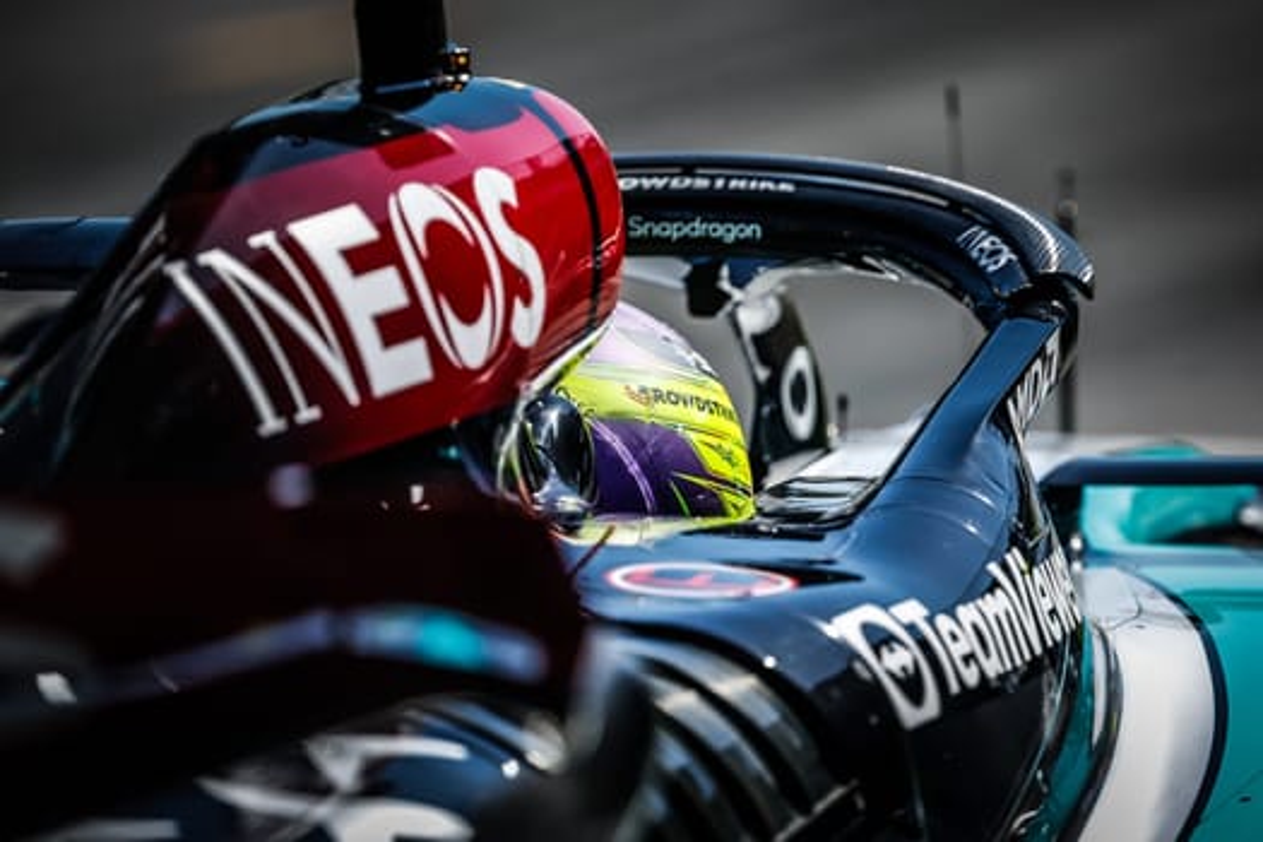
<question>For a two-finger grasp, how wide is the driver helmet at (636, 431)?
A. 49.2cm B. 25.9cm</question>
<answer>B.</answer>
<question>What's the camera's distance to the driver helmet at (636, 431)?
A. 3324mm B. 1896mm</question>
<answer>A.</answer>
